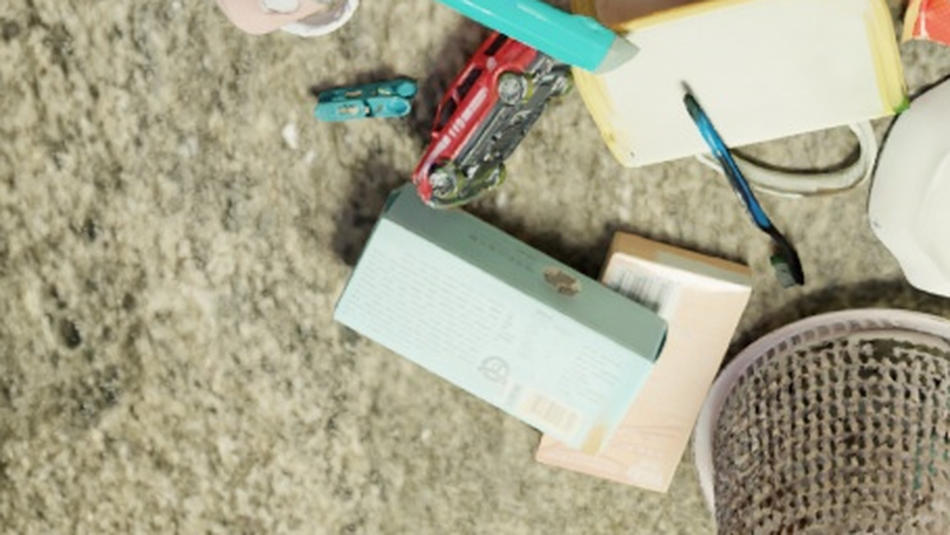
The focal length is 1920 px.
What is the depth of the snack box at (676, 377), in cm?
112.4
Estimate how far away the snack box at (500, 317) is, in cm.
106.9
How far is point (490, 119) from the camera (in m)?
1.00
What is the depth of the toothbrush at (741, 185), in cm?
104.5
